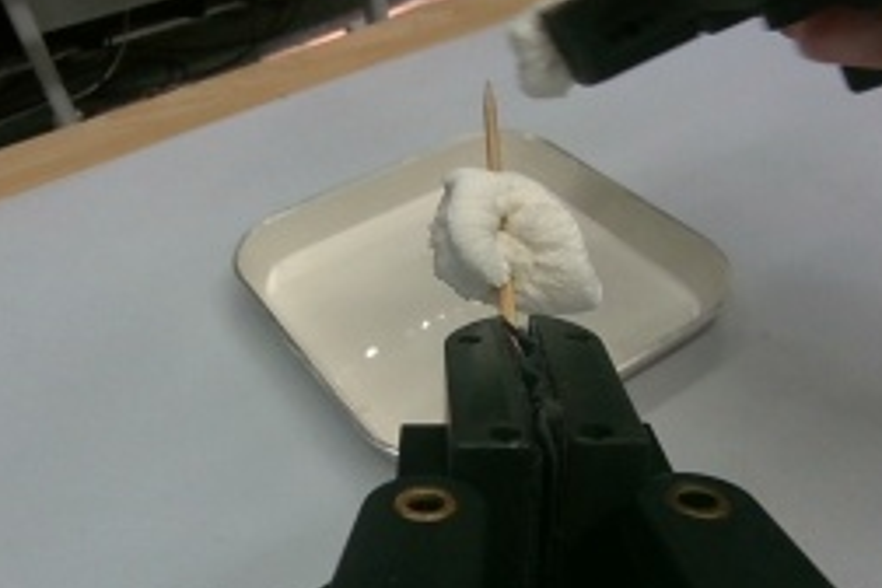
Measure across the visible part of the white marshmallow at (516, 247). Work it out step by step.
Physical size ≈ 1.9 cm
Edges: (516, 173), (516, 313)
Apparent size = 313 - 173 = 140 px
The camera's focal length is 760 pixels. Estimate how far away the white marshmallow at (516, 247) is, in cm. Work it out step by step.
Depth = focal length * physical size / apparent size = 760 * 1.9 / 140 = 10.3 cm
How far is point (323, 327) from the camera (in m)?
0.29
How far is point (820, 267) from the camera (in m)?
0.30
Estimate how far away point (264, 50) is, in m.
1.94
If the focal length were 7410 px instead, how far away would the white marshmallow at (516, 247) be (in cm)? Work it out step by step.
Depth = focal length * physical size / apparent size = 7410 * 1.9 / 140 = 100.6 cm
